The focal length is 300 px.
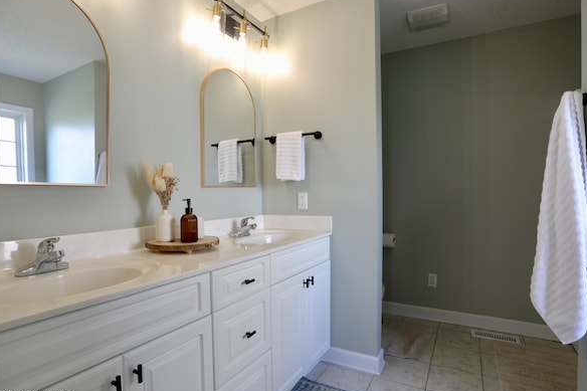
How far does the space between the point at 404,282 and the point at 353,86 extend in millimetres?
1883

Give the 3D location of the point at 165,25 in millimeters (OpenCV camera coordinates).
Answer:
(-670, -890, 1635)

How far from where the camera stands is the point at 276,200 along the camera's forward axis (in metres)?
2.31

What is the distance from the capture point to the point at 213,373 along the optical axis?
117cm

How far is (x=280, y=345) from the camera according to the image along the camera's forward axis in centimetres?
157

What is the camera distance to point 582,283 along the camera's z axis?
1224mm

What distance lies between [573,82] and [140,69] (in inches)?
118

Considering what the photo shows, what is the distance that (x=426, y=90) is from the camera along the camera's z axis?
277cm

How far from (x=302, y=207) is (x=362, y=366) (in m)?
1.13

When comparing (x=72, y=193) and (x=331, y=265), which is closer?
(x=72, y=193)

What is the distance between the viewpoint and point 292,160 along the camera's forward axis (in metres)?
2.12

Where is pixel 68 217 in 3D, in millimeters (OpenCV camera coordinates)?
(-906, 90, 1253)

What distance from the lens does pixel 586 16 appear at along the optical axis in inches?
51.6

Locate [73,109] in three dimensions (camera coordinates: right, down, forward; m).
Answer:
(-0.89, -0.35, 1.26)

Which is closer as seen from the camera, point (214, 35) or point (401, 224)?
point (214, 35)

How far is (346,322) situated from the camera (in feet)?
6.73

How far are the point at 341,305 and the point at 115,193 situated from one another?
1.52 metres

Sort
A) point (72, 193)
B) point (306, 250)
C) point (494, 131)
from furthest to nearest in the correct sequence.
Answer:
1. point (494, 131)
2. point (306, 250)
3. point (72, 193)

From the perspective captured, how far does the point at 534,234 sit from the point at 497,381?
1215 millimetres

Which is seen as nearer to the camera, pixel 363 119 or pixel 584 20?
pixel 584 20

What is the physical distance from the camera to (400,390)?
176 centimetres

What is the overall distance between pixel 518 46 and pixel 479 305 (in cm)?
217

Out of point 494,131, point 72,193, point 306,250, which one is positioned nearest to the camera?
point 72,193
